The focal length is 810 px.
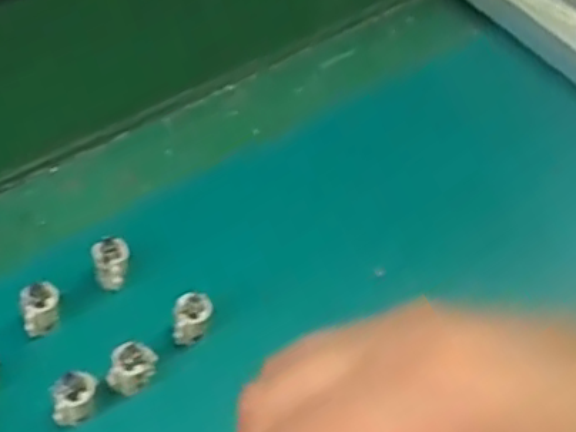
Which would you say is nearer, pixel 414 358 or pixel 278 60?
pixel 414 358

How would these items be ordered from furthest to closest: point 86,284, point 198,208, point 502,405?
point 198,208, point 86,284, point 502,405

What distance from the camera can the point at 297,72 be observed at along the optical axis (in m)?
0.48

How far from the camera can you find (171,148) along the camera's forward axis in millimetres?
429

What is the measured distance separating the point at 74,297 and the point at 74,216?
4.5 cm

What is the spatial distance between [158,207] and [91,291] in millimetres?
58

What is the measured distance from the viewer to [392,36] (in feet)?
1.68

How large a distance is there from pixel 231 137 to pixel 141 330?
4.97 inches

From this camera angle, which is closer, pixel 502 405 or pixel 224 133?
pixel 502 405

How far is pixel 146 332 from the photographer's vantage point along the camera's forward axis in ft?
1.21

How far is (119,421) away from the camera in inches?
13.98

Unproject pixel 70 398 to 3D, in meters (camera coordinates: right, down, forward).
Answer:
(-0.085, 0.072, 0.311)

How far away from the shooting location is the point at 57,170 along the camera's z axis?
1.349ft

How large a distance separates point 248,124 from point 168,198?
7.1cm

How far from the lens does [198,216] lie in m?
0.41

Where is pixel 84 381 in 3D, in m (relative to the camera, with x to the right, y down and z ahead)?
(-0.080, 0.065, 0.313)

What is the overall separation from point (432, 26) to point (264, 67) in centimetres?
11.7

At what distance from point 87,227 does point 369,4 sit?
26.3 cm

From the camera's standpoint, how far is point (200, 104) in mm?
457

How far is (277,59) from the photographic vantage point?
1.596ft

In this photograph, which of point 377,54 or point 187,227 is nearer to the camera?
point 187,227

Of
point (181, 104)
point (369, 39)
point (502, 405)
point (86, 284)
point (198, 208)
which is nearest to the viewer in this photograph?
point (502, 405)

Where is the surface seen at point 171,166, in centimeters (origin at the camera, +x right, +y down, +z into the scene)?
(-6.1, -2.6, 42.1)
